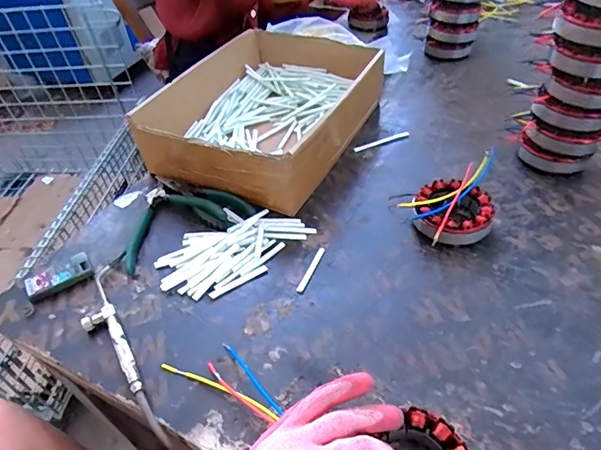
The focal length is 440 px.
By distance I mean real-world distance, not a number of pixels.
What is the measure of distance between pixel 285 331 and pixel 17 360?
58.0 centimetres

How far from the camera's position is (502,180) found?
0.558 m

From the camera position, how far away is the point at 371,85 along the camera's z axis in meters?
0.627

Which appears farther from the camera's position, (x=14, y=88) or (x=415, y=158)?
(x=14, y=88)

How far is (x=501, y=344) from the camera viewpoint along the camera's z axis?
39.5cm

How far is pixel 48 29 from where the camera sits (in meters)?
1.098

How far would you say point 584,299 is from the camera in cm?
41.9

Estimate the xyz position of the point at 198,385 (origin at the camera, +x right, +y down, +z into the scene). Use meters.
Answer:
(-0.090, 0.142, 0.386)

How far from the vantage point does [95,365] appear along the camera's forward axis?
40.3 cm

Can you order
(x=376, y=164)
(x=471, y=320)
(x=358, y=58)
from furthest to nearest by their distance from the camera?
1. (x=358, y=58)
2. (x=376, y=164)
3. (x=471, y=320)

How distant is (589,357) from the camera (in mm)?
380

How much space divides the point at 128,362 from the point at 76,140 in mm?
1140

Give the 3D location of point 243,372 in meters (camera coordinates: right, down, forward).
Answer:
(-0.051, 0.133, 0.393)

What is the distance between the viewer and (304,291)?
45.1 centimetres

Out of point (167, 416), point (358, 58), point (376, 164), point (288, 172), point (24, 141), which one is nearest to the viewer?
point (167, 416)

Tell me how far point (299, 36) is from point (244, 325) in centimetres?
52.0

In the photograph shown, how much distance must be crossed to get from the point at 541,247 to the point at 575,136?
0.493ft

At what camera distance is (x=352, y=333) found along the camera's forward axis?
41.1cm

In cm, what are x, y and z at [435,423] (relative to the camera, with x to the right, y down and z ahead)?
(10.0, 14.7, 32.3)

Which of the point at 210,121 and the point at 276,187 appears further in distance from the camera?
the point at 210,121

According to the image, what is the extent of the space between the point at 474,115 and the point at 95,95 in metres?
1.021

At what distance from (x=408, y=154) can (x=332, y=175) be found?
117mm

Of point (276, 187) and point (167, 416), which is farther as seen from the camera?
point (276, 187)
